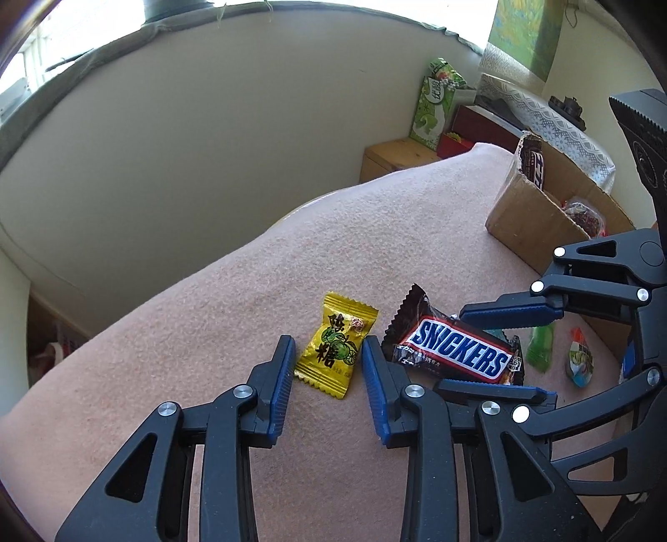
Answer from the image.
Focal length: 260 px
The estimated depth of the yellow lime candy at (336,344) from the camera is 11.9 centimeters.
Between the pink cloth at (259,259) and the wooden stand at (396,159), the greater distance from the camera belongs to the wooden stand.
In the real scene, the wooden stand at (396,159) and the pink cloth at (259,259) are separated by 67.2 centimeters, point to point.
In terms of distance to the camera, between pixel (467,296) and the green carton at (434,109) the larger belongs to the green carton at (434,109).
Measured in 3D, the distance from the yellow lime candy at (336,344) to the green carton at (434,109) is 83.4 centimeters.
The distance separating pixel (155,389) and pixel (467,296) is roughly 18.9 centimeters.
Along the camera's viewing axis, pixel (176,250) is 52.6 centimeters out.
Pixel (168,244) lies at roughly 49.9 centimeters from the camera.
